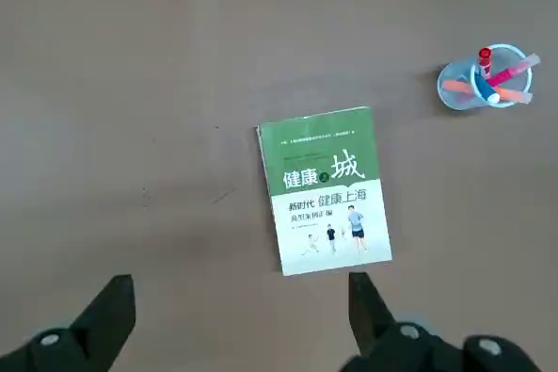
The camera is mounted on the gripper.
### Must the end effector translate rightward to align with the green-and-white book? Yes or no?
yes

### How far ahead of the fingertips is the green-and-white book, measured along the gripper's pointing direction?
0.404 m

